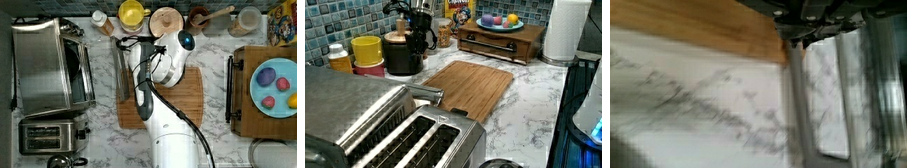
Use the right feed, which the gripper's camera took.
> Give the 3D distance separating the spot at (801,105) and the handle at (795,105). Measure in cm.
Roughly 0.6 centimeters in a straight line.
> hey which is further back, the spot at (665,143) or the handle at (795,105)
The farther one is the handle at (795,105).
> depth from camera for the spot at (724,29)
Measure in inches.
9.1 inches or so.
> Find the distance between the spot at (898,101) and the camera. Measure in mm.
339 millimeters or so.
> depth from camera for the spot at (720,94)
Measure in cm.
Estimated at 23.6 centimeters.
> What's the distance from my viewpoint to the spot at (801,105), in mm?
Approximately 246 millimeters.
